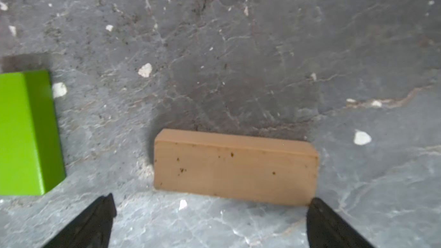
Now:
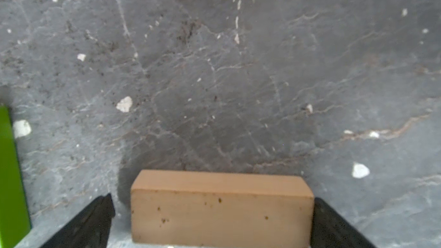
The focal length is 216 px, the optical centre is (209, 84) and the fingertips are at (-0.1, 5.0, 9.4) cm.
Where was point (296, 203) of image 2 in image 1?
[302, 161]
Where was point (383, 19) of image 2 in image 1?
out of view
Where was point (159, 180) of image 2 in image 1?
[178, 135]
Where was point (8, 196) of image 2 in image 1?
[48, 146]
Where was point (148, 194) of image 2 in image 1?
[169, 145]
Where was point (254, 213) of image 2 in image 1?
[262, 168]
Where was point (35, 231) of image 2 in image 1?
[68, 179]
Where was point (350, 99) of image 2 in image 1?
[354, 69]
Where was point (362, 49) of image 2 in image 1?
[366, 21]
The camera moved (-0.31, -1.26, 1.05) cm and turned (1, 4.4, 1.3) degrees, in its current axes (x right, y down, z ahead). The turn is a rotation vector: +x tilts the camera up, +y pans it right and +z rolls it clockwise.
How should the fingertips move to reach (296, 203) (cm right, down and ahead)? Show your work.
In image 1: (302, 161)
Lens distortion: small
Without the rotation = (302, 161) rotated by (-1, -4.4, -1.3) degrees = (285, 161)
Disparity in y = 161 - 203 = -42 px
Pixels from centre = 161 - 84 = 77 px
Depth = (focal length × move down - pixels from centre × move ahead) / disparity = (216 × (-1.26) - 77 × 1.05) / (-42) = (-272.16 - 80.85) / (-42) = -353.01 / (-42) = 8.4 cm
Right of the camera ≈ 3.4 cm
Down from the camera ≈ 4.3 cm
Offset = (right, down, depth) - fingertips = (3.4, 4.3, 8.4) - (-0.1, 5.0, 9.4) = (3.5, -0.7, -1.0) cm
Between the fingers? maybe
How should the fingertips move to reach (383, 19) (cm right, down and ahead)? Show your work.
In image 1: out of view, so can't triangulate
Estimated depth ≈ 9.2 cm
Right of the camera ≈ 7.4 cm
Down from the camera ≈ -2.6 cm
Offset = (right, down, depth) - fingertips = (7.4, -2.6, 9.2) - (-0.1, 5.0, 9.4) = (7.5, -7.6, -0.2) cm
Between the fingers? no
